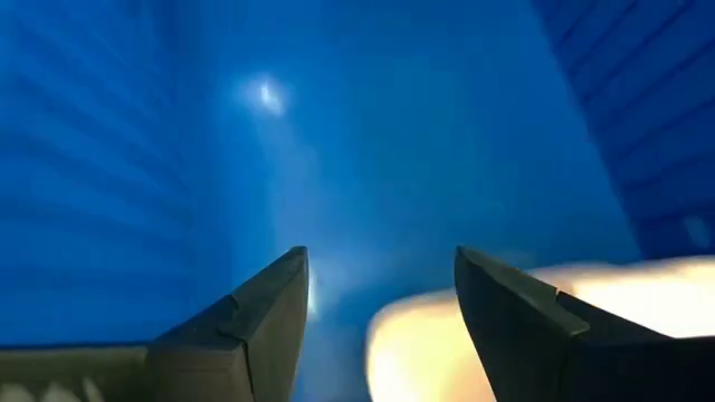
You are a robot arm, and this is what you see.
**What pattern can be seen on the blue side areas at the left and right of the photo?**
Parallel ridges or lines

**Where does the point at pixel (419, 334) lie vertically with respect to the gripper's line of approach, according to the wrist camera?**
112 millimetres down.

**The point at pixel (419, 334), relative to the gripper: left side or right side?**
Right.

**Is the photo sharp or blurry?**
The photo is blurry, with soft edges on most things beyond the gripper.

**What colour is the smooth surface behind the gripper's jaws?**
Blue

